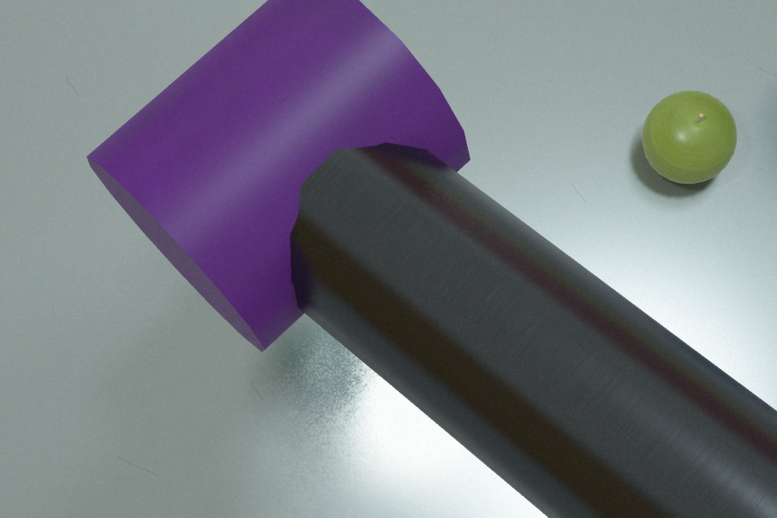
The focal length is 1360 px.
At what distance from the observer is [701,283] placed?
2.924ft

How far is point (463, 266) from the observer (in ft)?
1.27

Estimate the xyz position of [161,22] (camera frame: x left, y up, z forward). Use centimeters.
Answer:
(15.8, 16.5, 94.8)

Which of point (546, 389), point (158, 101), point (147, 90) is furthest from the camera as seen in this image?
point (147, 90)

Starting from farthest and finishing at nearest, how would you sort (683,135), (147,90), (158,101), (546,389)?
(147,90) > (683,135) > (158,101) > (546,389)

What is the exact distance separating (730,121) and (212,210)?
0.55 metres

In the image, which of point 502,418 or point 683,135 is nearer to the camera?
point 502,418

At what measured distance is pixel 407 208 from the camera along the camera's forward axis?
39.7 centimetres

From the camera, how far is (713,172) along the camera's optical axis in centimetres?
87.6

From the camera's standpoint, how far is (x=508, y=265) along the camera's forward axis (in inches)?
15.28

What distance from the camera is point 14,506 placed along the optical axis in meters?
0.86

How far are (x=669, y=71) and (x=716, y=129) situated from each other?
0.279ft

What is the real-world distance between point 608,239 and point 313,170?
0.52 meters

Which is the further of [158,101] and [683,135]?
[683,135]

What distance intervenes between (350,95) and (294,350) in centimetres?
48.9

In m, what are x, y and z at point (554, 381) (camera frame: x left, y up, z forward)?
(-0.045, -0.033, 0.371)

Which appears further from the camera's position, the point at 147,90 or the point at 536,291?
the point at 147,90

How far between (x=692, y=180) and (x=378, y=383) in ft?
0.79

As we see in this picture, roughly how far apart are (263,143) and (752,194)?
0.58 metres

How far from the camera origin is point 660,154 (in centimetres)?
87.3

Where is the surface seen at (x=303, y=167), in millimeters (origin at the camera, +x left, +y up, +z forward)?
(25, 27, 406)

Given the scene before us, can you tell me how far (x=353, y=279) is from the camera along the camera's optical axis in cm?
39.8

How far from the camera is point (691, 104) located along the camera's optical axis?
2.847 ft
